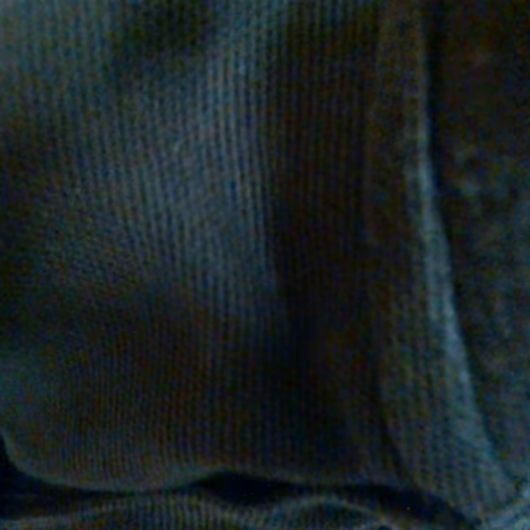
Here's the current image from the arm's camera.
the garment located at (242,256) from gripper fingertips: 1.7 inches.
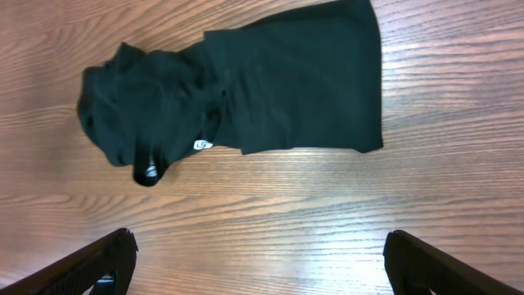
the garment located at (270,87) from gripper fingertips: 8.8 inches.
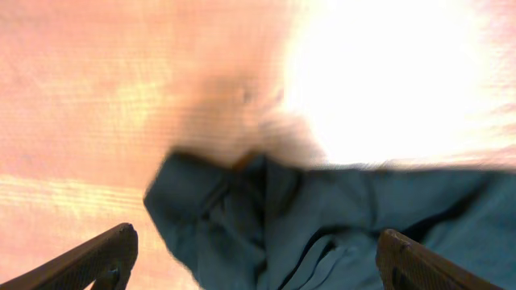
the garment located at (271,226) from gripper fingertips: 7.4 inches.
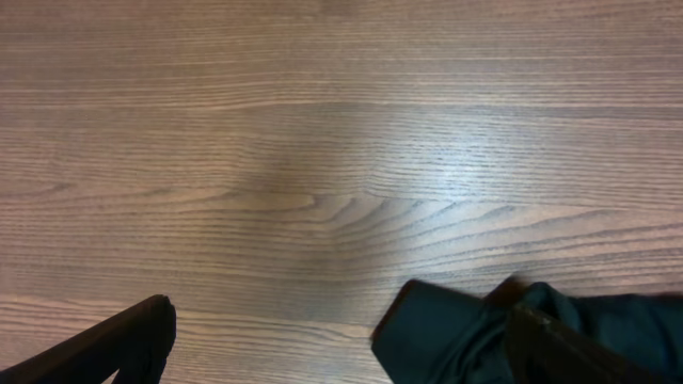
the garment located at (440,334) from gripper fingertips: 9.5 inches.
